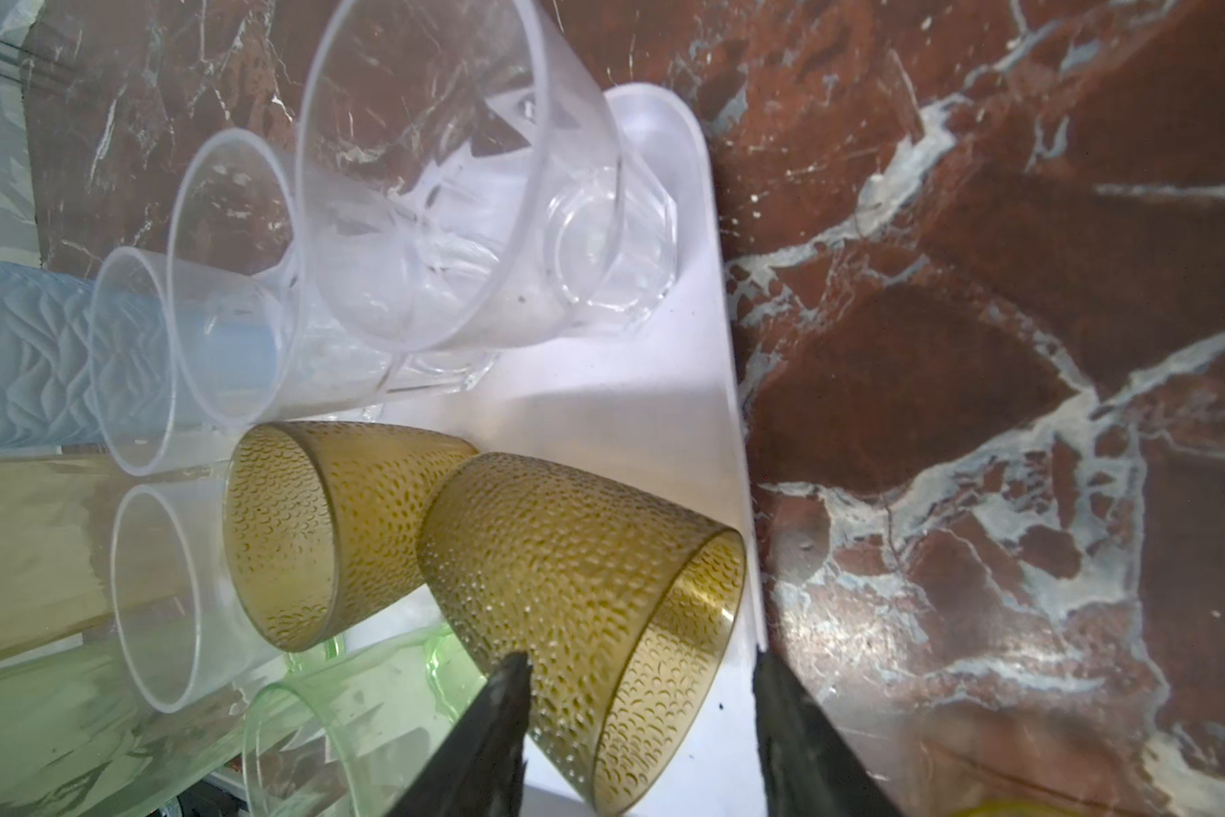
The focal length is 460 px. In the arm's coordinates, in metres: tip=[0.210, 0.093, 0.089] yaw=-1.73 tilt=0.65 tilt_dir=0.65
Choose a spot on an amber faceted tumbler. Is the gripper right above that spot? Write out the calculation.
Amber faceted tumbler: pixel (329, 486)
Where the gripper would land: (640, 664)
Gap right in the image ≈ -0.106 m
Gap up in the image ≈ 0.028 m
Image right, in the arm's axes = (cos(yaw), sin(yaw)) = (cos(-1.73), sin(-1.73)) = (-0.159, -0.987)
Image up, in the arm's axes = (-sin(yaw), cos(yaw)) = (0.987, -0.159)
Move = gap right · image right + gap up · image up = -0.106 · (-0.159, -0.987) + 0.028 · (0.987, -0.159) = (0.044, 0.100) m
New position = tip + move = (0.210, 0.093) + (0.044, 0.100) = (0.254, 0.193) m
Distance to move = √(0.044² + 0.100²) = 0.109 m
Lined up (within 0.02 m)? 0.109 ≥ 0.02, so no
